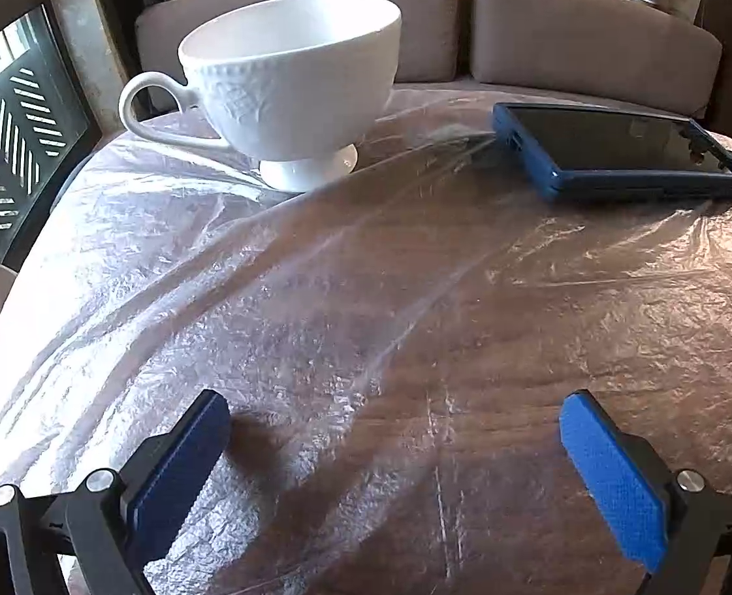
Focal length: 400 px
**Question:** If I'm looking through this camera, how far away is point column 584, row 399 (mm)?
**Answer:** about 94mm

**Question:** If I'm looking through this camera, how far away is point column 622, row 390 (mm)?
**Answer:** about 106mm

**Question:** If I'm looking through this camera, how far away is point column 298, row 108 (mm)?
**Answer:** about 112mm

**Question:** If I'm looking through this camera, how far away is point column 350, row 232 (mm)?
**Answer:** about 148mm

